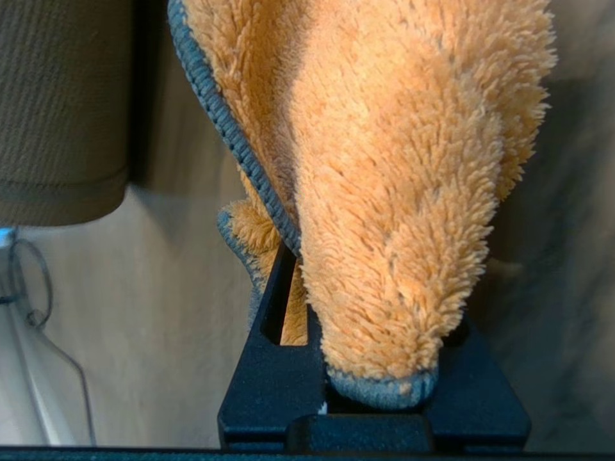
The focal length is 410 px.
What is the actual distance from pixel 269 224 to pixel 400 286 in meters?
0.055

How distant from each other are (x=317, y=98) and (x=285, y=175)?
1.8 centimetres

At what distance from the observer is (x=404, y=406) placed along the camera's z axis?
0.219 feet

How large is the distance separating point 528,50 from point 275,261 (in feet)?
0.235

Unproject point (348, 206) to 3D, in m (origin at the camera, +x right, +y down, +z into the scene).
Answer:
(0.006, -0.004, 0.066)

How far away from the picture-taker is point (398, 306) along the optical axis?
0.212 ft

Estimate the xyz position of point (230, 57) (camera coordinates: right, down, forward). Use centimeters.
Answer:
(-1.4, -3.1, 7.6)

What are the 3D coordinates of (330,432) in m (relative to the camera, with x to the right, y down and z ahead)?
(0.003, 0.031, 0.063)

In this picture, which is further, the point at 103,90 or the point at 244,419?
the point at 103,90

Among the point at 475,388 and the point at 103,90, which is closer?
the point at 475,388

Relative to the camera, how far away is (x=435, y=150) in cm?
6.2

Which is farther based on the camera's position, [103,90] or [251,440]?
[103,90]

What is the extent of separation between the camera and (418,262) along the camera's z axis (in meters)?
0.064

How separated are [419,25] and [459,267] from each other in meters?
0.038

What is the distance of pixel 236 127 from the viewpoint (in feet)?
0.263

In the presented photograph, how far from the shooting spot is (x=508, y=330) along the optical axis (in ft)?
0.377

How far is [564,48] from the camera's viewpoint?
8.9 cm

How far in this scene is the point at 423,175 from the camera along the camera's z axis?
6.3 cm

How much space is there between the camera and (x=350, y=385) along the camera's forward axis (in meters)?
0.068

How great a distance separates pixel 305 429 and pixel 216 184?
152mm
